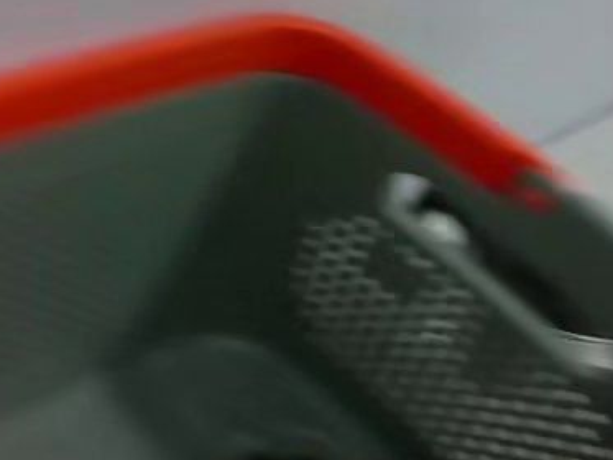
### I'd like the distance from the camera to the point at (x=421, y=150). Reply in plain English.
Its depth is about 40.7 cm.

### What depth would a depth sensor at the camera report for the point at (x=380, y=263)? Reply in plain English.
It's 44.9 cm away.

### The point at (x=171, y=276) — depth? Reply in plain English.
48.3 cm from the camera.

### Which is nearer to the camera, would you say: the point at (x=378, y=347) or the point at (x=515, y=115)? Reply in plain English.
The point at (x=378, y=347) is nearer the lens.

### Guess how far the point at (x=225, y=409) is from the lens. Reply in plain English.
It's 50.2 cm away.

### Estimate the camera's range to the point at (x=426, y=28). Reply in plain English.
I'd say 53.0 cm.

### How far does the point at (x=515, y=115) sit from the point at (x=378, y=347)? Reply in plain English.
Straight line: 26.8 cm.

